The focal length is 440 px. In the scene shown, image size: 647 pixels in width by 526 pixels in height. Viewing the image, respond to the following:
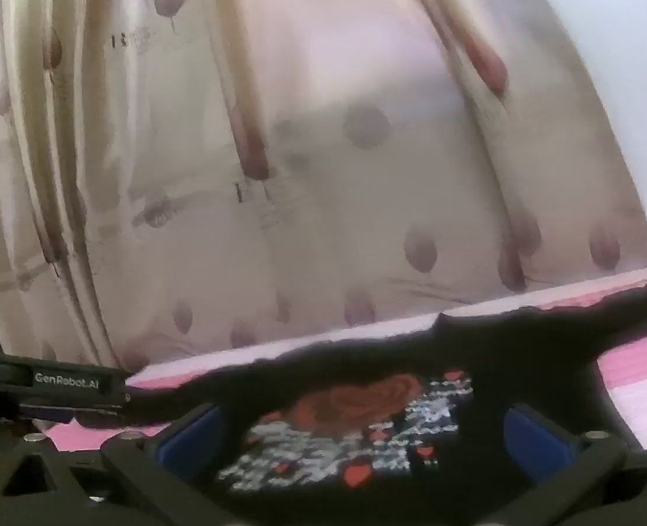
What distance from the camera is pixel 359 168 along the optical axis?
0.72 metres

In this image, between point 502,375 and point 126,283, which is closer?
point 502,375

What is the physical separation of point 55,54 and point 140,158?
40.2 cm

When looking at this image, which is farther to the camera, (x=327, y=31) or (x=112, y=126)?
(x=112, y=126)

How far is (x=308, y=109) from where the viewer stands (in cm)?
72.0

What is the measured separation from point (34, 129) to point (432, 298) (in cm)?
98.8

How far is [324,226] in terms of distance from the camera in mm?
752

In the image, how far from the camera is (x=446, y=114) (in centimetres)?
65.8

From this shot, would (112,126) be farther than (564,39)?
Yes

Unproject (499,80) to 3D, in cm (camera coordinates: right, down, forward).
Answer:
(27.3, -30.1, 61.7)

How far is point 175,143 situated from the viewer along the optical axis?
0.81m

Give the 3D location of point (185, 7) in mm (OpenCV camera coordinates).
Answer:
(-292, -526, 754)

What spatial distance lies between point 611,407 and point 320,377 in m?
0.34

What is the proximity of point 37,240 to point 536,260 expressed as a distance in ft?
3.67

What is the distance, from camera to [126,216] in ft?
2.82

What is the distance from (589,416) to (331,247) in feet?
1.76

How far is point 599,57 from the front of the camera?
1.863 feet

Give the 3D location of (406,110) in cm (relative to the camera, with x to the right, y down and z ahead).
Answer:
(13.0, -25.2, 67.5)

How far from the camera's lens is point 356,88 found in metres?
0.69

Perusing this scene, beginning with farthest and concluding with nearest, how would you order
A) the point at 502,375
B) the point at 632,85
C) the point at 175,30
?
the point at 175,30, the point at 632,85, the point at 502,375

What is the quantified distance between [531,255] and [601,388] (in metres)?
0.38

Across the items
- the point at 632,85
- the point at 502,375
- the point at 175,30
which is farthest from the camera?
the point at 175,30

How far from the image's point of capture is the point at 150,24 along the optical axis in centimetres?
78.2
